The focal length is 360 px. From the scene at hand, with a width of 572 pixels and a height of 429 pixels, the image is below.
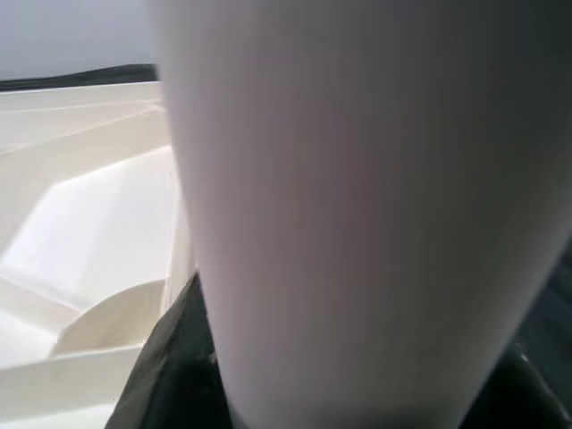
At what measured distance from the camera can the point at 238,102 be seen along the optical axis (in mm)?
46

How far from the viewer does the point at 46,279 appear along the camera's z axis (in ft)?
0.64

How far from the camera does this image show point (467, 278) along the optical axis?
0.174 ft

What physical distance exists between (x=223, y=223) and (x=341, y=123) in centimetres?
2.4

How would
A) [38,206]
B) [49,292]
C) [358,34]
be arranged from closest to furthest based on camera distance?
[358,34], [49,292], [38,206]

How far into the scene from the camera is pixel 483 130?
0.141 ft

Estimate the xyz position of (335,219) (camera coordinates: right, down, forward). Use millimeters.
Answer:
(7, 1, 48)

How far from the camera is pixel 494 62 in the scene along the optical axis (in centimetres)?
4.0

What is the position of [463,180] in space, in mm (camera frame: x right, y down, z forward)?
(22, -4, 45)

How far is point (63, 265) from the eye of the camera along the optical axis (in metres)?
0.20

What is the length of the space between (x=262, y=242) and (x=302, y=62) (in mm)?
25

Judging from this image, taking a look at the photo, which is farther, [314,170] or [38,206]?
[38,206]

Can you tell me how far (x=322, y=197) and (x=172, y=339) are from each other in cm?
3.8

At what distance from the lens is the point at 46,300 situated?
181 mm

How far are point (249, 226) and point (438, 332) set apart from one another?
0.03 meters

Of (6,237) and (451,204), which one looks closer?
(451,204)

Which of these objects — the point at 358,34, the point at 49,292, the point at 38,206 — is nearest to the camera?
the point at 358,34

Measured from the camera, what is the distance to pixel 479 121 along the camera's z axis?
0.04m

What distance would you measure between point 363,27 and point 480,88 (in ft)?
0.05

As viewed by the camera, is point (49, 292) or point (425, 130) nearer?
point (425, 130)

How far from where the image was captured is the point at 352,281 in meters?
0.05

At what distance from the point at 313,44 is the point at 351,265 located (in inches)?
1.14

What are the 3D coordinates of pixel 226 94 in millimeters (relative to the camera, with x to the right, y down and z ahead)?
(-8, -15, 46)
